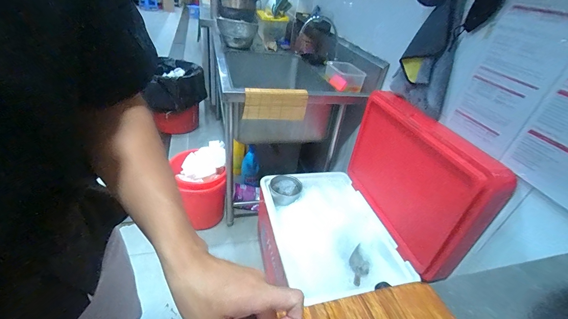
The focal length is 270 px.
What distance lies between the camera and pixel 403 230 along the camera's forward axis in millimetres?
1023

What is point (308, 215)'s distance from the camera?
1132 mm

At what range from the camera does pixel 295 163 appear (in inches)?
61.85

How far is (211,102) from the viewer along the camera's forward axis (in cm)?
233.8

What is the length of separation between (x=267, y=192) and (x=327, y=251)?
34.6 cm

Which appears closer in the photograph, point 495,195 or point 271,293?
point 271,293

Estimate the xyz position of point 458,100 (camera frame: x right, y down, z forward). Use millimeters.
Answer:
(528, -180, 810)

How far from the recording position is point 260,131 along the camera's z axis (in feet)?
4.051

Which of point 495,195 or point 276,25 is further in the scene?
point 276,25

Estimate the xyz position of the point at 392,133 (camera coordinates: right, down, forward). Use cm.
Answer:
(40.7, -9.8, 100.4)

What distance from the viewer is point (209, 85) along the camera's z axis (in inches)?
89.95

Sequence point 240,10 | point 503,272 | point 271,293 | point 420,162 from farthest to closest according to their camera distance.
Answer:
point 240,10, point 420,162, point 503,272, point 271,293

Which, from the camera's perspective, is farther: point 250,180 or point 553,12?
point 250,180

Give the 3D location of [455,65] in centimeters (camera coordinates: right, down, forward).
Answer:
(52.9, -29.1, 82.6)

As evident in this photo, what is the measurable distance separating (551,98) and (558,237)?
299mm

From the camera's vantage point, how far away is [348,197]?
119.0 cm

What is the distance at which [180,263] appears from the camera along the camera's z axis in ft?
0.854

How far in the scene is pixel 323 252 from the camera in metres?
1.017

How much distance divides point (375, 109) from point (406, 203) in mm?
392

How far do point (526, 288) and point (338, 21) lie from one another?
1.432 m

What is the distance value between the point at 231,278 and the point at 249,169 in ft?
4.537

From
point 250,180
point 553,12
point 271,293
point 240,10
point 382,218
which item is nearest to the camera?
point 271,293

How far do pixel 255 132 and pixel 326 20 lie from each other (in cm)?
80.7
